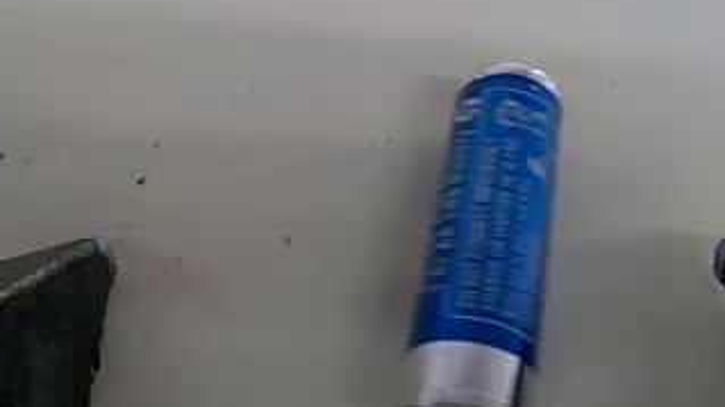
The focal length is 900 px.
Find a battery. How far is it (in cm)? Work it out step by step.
Location: (485, 262)
Endpoints: (427, 257), (544, 273)
Size in the image = √((544 - 427)² + (273 - 257)²) = 118 px
True size ≈ 1.3 cm
Depth = focal length · true size / size in the image = 900 · 1.3 / 118 = 9.9 cm
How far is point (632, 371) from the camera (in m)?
0.10
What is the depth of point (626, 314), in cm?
10.7
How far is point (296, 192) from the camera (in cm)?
11.6
